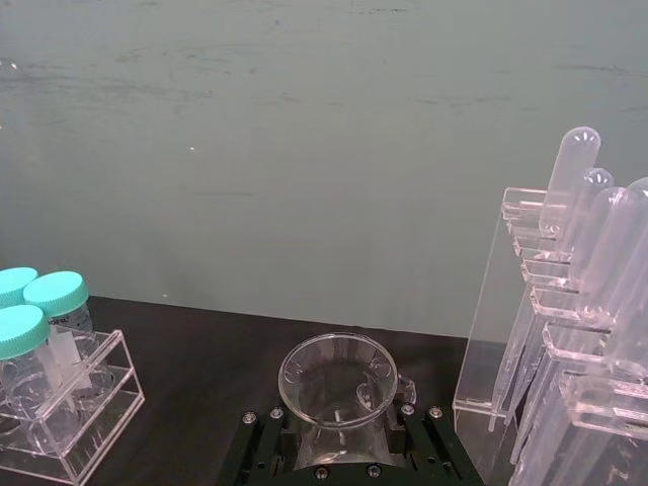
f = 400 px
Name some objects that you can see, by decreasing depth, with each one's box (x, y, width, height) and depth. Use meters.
clear acrylic bottle holder: [0, 330, 145, 156], 0.265 m
clear plastic test tube: [540, 127, 61, 112], 0.170 m
clear plastic test tube: [557, 168, 57, 86], 0.158 m
clear plastic test tube: [568, 187, 64, 104], 0.141 m
clear acrylic tube rack: [454, 127, 194, 359], 0.138 m

